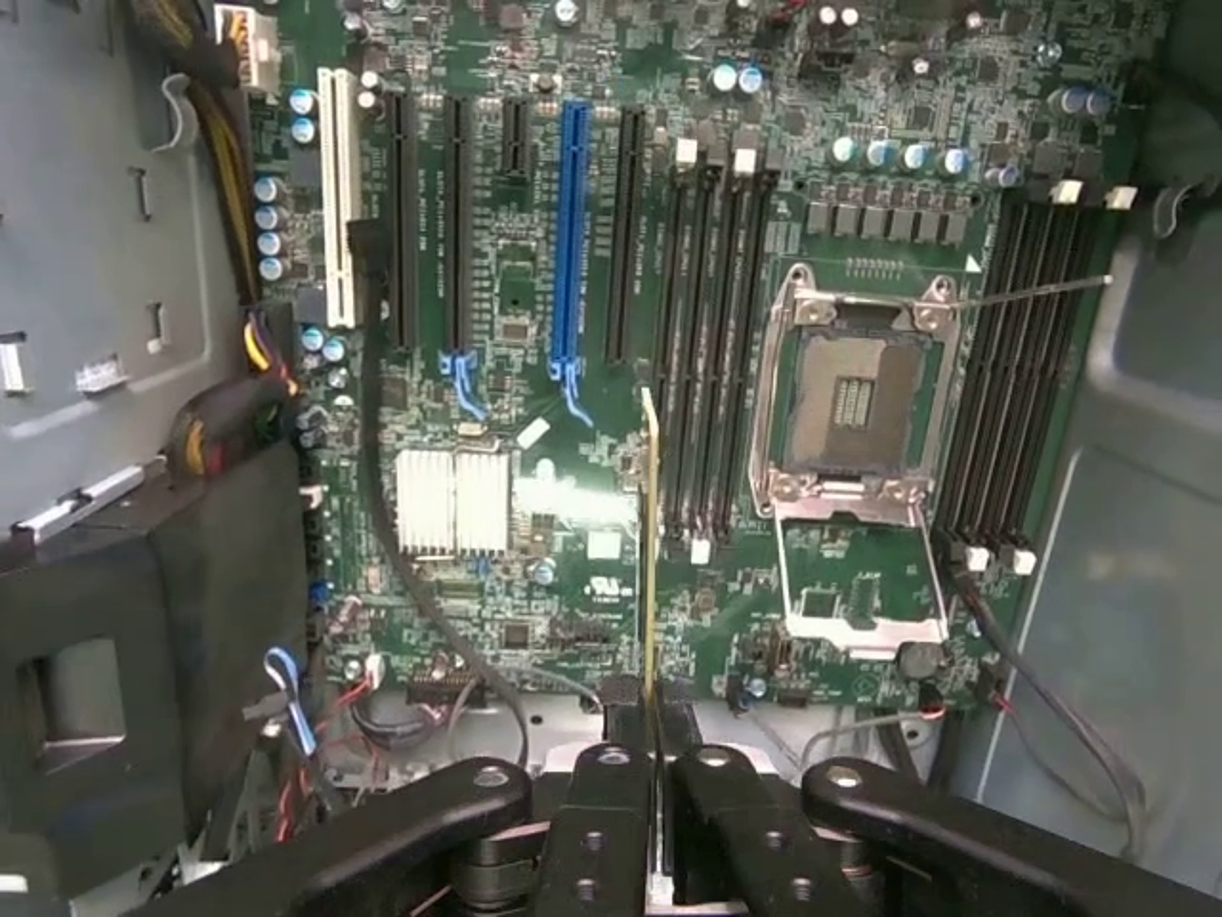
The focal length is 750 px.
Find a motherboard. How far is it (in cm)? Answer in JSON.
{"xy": [745, 281], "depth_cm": 28.4}
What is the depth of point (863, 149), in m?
0.271
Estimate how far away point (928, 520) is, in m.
0.318
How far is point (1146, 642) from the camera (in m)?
0.261
